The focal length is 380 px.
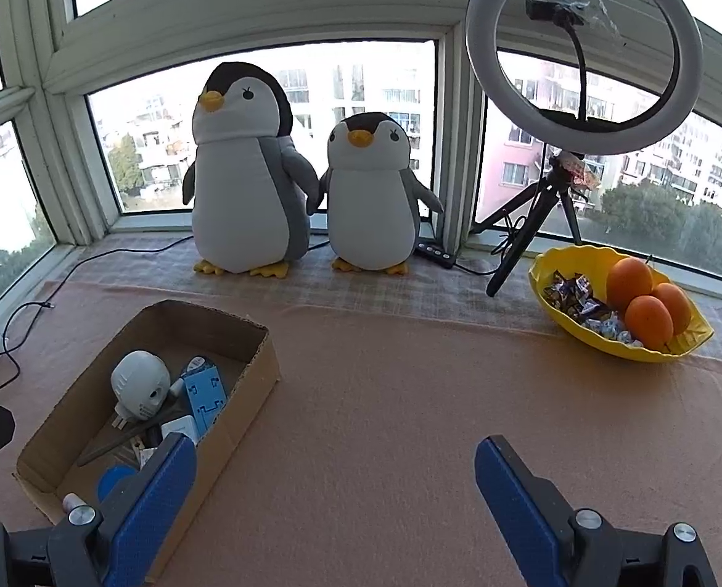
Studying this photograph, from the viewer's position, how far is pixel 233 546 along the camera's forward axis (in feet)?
0.799

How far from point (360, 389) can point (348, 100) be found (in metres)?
0.396

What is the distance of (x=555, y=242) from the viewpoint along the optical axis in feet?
1.860

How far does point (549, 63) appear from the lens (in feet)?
1.332

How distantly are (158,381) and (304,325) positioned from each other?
0.603ft

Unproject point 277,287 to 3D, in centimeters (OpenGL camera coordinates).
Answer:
(-11.4, 0.9, -51.1)

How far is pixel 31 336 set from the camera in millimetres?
439

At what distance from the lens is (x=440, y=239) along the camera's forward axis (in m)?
0.574

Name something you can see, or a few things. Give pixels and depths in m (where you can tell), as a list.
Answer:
- tripod [578,46]
- box [243,404]: 0.314 m

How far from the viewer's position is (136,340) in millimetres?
374

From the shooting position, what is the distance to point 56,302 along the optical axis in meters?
0.505

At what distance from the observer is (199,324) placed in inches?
15.61

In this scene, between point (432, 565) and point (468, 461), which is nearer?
point (432, 565)

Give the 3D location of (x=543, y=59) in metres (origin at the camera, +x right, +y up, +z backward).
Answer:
(0.247, 0.318, -0.398)

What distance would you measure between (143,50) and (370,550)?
68.5cm

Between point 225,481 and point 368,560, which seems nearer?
point 368,560

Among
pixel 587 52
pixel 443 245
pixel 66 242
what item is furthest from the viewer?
pixel 66 242

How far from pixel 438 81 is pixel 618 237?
0.385 meters
